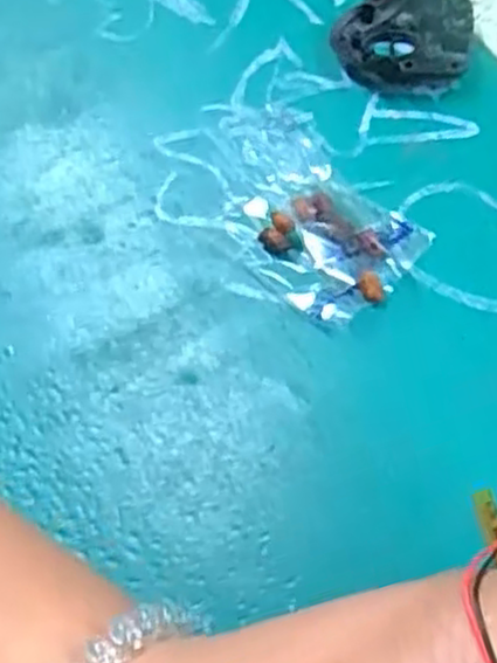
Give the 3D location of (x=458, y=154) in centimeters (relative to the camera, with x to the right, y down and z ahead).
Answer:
(8.4, -7.1, 33.8)

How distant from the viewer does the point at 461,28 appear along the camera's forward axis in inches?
14.27

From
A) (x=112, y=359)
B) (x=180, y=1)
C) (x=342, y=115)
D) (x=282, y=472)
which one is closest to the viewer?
(x=282, y=472)

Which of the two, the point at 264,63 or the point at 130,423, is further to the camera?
the point at 264,63

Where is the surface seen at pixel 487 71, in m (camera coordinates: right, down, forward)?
(0.101, -0.111, 0.355)

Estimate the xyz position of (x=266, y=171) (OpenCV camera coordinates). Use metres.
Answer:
(0.007, -0.065, 0.351)

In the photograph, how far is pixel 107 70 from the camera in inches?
15.57

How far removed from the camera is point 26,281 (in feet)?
1.130

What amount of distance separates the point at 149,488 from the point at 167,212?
0.371 ft

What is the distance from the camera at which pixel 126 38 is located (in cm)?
40.4

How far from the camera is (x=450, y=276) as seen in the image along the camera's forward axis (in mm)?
311

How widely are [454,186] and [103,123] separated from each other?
153mm

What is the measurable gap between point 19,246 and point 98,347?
0.061 meters

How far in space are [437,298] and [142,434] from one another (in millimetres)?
114

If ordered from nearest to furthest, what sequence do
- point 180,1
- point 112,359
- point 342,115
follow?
point 112,359 → point 342,115 → point 180,1

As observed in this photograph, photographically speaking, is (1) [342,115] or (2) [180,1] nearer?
(1) [342,115]

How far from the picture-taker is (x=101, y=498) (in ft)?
0.979

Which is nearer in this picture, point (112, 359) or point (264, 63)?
point (112, 359)

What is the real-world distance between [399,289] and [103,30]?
0.197 metres

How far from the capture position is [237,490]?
0.290 metres

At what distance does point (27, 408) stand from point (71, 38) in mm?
185

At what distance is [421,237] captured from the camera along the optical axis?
12.63 inches

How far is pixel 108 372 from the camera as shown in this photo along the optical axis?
12.58 inches
